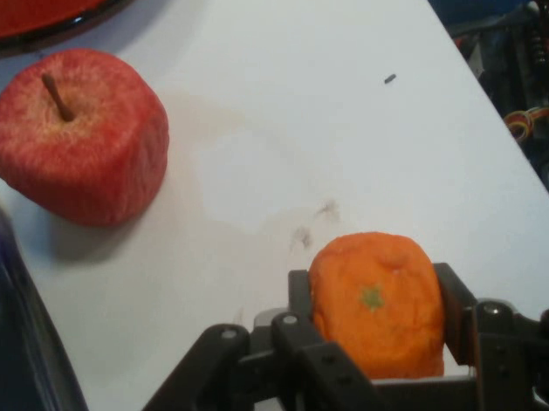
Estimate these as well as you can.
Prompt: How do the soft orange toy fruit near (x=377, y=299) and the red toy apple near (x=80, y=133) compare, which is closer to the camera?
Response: The soft orange toy fruit.

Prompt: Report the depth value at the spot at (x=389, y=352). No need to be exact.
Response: Roughly 15cm.

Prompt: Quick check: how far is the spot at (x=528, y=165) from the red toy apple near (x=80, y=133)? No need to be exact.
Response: Roughly 22cm.

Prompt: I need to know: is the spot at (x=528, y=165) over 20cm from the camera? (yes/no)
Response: Yes.

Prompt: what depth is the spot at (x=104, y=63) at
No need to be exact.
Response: Roughly 22cm.

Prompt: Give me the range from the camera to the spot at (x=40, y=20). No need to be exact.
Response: Roughly 30cm.

